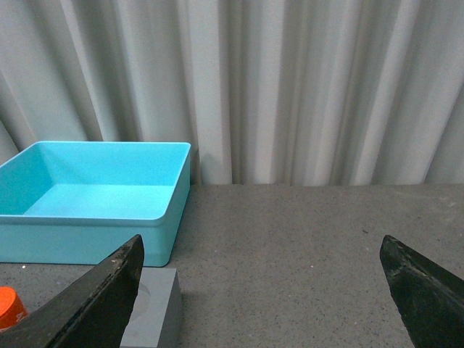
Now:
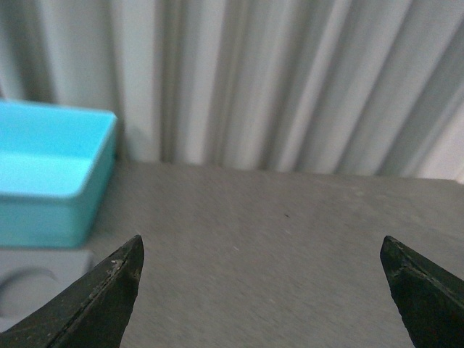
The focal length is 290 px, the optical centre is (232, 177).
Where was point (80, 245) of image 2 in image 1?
[167, 264]
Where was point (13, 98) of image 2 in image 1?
[109, 140]
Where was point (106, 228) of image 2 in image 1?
[188, 248]
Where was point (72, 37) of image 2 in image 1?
[153, 81]
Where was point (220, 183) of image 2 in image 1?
[292, 201]
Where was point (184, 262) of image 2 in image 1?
[261, 281]
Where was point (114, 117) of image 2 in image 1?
[189, 146]
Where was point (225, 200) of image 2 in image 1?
[298, 218]
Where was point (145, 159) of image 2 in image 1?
[218, 182]
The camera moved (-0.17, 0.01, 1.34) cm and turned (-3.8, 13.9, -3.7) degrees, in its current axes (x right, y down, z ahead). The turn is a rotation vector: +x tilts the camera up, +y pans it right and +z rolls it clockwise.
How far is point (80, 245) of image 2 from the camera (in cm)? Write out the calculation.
In image 1: (167, 264)
Lens distortion: small
With the camera's turn undone = (167, 264) rotated by (3.8, -13.9, 3.7) degrees = (84, 243)
Disparity in x = 84 - 80 = 4 px, too small to triangulate
Depth ≈ 39.0 cm
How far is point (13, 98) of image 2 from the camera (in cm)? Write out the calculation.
In image 1: (109, 140)
Lens distortion: small
With the camera's turn undone = (109, 140) rotated by (3.8, -13.9, 3.7) degrees = (16, 101)
Disparity in x = 16 - 13 = 3 px, too small to triangulate
Depth ≈ 49.0 cm
